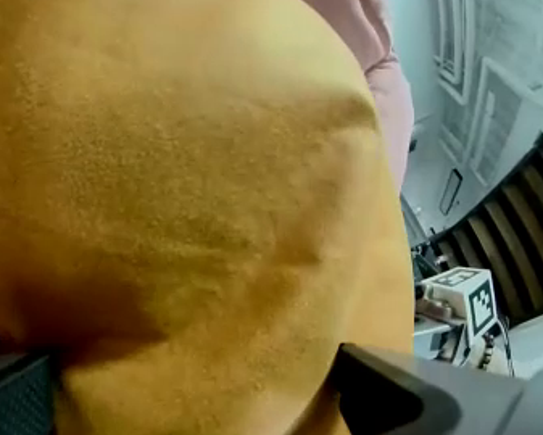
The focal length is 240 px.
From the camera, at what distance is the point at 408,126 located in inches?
18.25

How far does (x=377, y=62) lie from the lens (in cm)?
39.9

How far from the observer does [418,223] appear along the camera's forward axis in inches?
67.10

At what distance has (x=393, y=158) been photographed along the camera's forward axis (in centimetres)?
42.8

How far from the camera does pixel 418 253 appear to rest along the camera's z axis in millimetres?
1679
